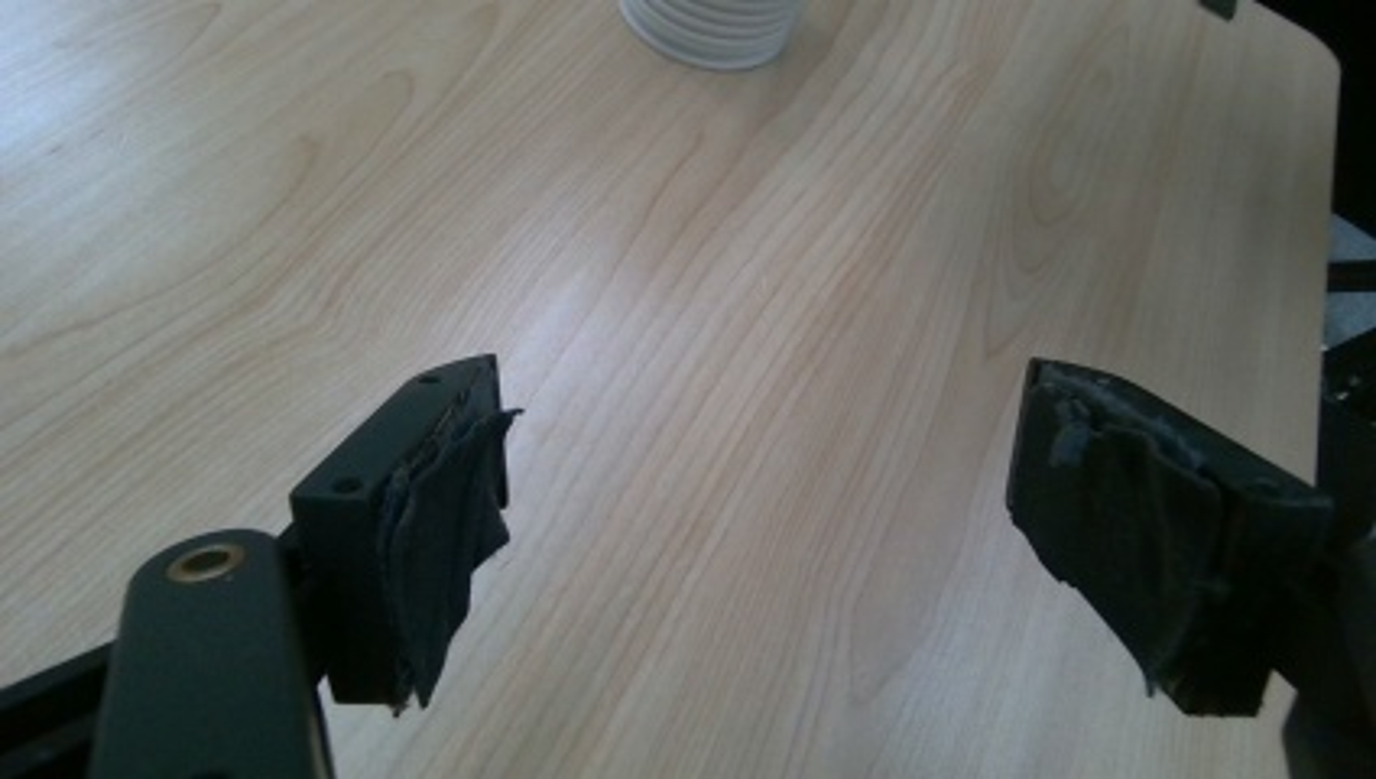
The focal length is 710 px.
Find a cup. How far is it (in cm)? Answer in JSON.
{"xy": [718, 34], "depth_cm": 26.3}
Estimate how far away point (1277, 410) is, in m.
0.27
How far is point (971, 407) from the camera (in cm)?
23.1
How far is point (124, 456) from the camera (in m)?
0.17
